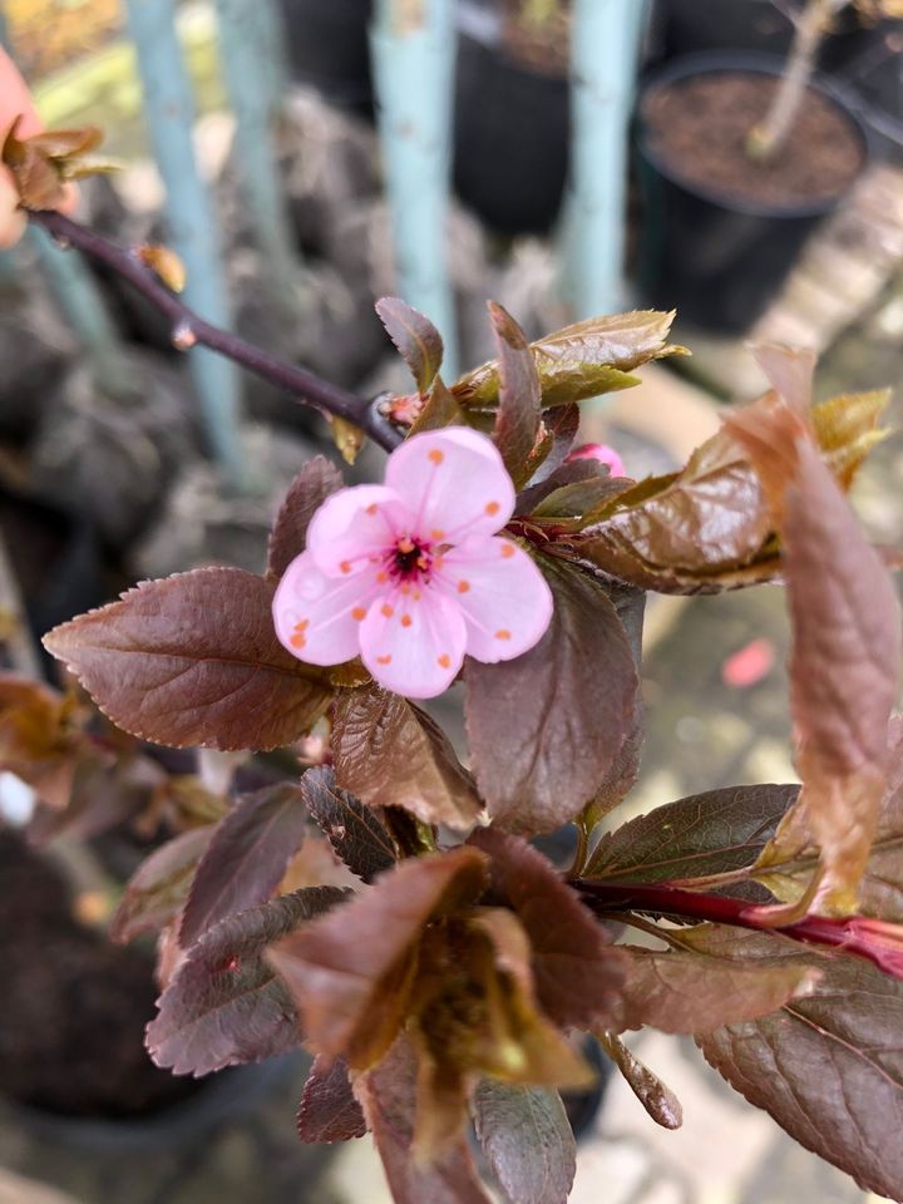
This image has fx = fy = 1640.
How far is the brown branch at pixel (220, 336) from me, looking through this camera in centimetres? Number only.
16.9

I'd like to know the width of the serrated leaf at pixel (195, 664). In centimetres, please. Number only.
1.6

What's the actual width across the pink flower at pixel (417, 570) in centimetres? Number only.
2.2

Work out how far the serrated leaf at pixel (195, 664) is from the camera's viewpoint. In centimetres, please. Number only.
14.1

